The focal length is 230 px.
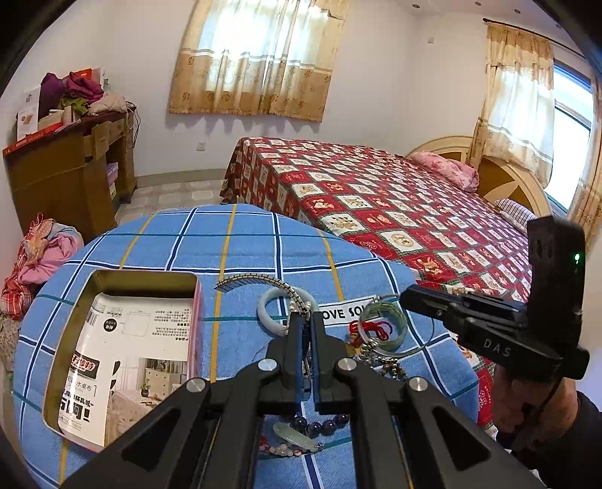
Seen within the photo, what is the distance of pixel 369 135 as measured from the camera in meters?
2.419

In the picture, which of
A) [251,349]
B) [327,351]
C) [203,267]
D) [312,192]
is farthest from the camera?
[312,192]

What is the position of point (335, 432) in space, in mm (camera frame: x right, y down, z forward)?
(29, 156, 166)

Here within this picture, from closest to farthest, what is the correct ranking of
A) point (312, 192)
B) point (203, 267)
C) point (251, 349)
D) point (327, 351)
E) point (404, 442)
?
point (404, 442) < point (327, 351) < point (251, 349) < point (203, 267) < point (312, 192)

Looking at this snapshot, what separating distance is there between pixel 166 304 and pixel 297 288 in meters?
0.167

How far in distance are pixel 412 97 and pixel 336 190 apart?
242.7cm

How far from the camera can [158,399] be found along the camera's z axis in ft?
0.501

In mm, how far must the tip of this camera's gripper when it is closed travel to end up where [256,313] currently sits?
147

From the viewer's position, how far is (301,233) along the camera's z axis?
15.55 inches

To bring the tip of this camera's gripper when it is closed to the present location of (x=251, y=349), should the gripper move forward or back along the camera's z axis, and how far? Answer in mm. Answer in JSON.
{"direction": "forward", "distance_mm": 95}

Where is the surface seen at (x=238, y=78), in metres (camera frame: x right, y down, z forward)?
(-0.561, -1.564, 1.482)

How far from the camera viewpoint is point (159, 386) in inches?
6.43

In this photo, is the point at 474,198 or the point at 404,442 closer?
the point at 404,442

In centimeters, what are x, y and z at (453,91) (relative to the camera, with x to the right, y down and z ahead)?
(153.4, -171.4, 151.1)

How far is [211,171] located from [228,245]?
205.1 cm

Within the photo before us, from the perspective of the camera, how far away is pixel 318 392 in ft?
0.227

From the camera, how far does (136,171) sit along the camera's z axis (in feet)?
5.390

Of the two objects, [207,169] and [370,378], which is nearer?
[370,378]

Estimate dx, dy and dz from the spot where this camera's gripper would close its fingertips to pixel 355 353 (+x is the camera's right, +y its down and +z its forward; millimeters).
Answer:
(57, 68, 106)

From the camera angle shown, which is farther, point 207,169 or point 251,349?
point 207,169

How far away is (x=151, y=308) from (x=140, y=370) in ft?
0.266

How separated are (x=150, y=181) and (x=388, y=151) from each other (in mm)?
2691

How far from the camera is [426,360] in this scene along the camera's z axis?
0.225 meters

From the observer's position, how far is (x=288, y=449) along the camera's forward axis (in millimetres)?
146

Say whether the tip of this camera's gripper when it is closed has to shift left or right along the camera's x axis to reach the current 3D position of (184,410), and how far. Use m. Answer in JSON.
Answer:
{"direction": "left", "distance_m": 0.036}

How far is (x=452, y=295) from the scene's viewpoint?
0.169 m

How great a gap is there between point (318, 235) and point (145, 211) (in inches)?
65.45
